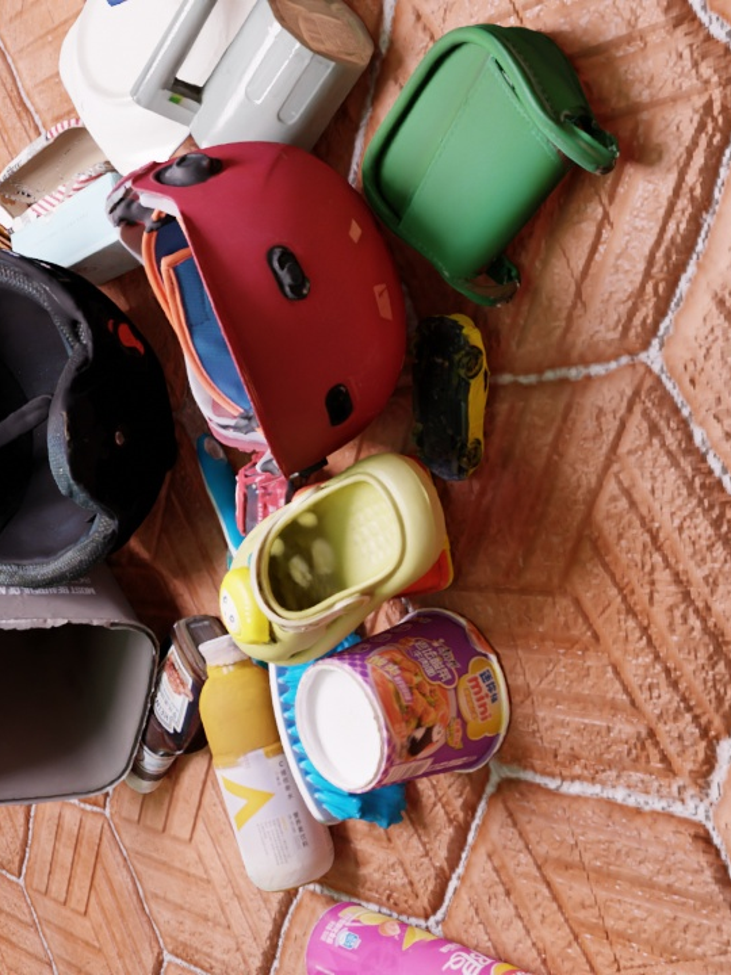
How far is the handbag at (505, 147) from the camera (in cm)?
68.7
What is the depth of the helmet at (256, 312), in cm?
74.4
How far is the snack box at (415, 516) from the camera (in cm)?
79.5
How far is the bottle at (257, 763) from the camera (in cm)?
92.9
